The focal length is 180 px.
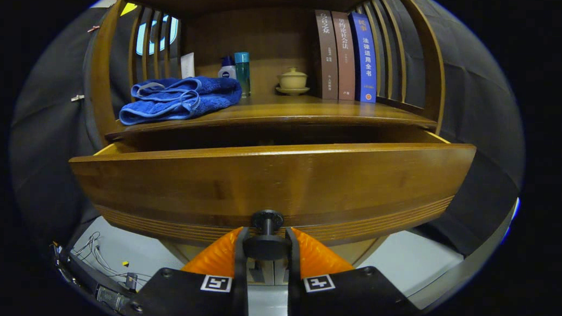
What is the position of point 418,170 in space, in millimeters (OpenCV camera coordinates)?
(124, 12, 125)

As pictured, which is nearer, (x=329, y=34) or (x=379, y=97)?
(x=329, y=34)

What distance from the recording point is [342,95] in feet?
1.14

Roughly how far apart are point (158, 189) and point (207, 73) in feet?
1.54

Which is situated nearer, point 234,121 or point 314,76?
point 234,121

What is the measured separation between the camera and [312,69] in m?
0.42

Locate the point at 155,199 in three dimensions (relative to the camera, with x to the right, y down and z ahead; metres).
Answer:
(-0.111, 0.042, 0.125)

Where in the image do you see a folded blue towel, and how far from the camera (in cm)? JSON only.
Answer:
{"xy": [178, 99], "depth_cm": 20.0}

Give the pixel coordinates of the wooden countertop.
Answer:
[298,110]

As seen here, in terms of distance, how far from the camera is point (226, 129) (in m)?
0.18

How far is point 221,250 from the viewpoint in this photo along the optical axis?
0.09 m

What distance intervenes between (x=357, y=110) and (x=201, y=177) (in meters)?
0.21

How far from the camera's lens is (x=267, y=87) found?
0.48 metres

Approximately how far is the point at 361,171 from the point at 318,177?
3.4 cm

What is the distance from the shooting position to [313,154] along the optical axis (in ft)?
0.37

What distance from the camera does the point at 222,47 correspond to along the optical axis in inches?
15.85

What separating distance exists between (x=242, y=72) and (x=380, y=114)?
338 millimetres

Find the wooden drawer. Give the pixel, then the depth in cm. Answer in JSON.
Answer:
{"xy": [270, 180], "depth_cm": 12.1}

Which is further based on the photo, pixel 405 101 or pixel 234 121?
pixel 405 101

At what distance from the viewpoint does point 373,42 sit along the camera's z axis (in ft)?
0.86

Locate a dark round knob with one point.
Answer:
[266, 229]
